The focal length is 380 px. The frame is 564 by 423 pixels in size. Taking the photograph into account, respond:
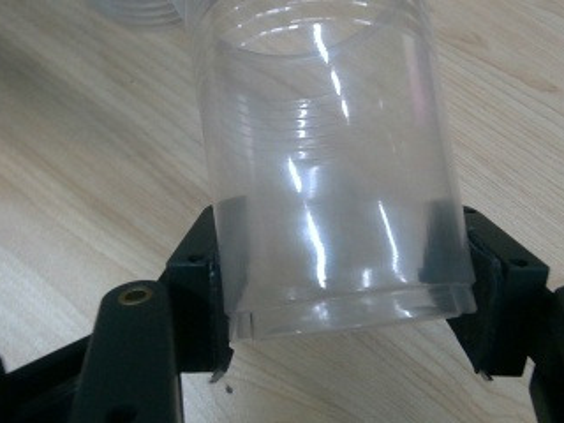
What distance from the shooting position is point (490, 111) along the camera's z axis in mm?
198

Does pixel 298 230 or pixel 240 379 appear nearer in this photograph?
pixel 298 230

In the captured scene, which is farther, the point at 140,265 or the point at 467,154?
the point at 467,154

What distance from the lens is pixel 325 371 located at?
154 millimetres

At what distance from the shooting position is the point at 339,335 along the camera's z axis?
0.159 m

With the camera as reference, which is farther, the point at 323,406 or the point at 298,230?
the point at 323,406

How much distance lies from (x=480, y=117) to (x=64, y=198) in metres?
0.205

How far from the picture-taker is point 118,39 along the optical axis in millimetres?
194

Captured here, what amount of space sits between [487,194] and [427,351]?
0.268 ft

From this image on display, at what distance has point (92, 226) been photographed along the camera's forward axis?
0.542 ft

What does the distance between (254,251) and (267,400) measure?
0.105 m

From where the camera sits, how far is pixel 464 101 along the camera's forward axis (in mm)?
199

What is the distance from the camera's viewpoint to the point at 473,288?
7.5 cm

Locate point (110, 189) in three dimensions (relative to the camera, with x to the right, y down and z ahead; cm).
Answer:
(-7.5, -1.0, 17.1)

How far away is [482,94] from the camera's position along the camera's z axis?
201mm

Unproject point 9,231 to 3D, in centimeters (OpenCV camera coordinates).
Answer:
(-11.2, 0.8, 16.2)

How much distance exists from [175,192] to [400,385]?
126 millimetres
